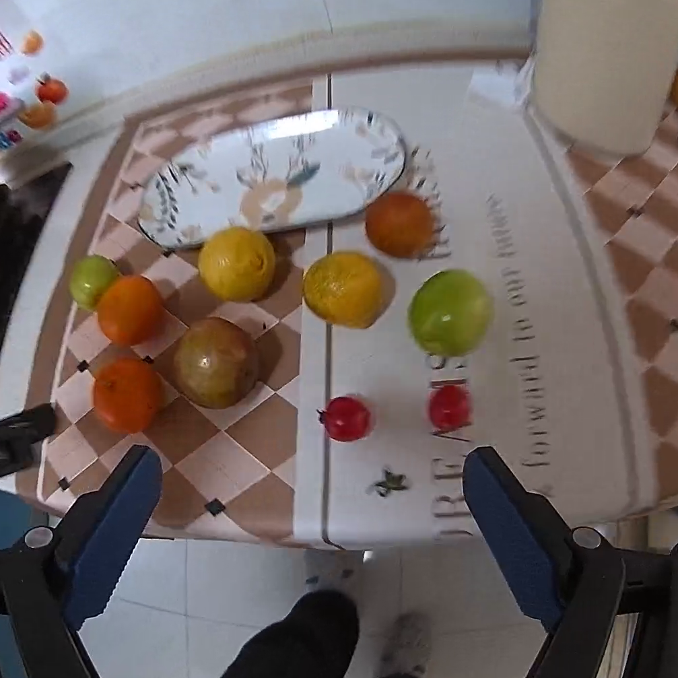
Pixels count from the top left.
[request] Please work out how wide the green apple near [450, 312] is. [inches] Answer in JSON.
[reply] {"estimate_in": 2.2}
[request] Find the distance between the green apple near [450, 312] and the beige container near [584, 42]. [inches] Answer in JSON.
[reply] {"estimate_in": 11.6}
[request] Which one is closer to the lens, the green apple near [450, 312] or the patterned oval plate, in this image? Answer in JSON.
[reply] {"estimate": "green apple"}
